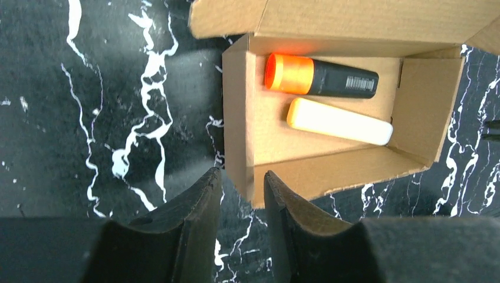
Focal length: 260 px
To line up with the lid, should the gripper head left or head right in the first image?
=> Right
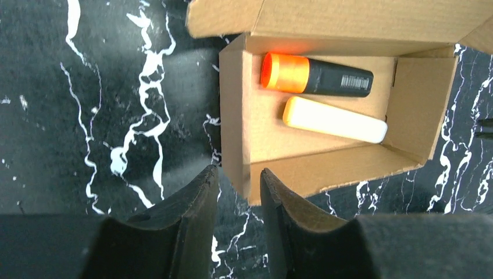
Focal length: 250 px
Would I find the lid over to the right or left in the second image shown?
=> Right
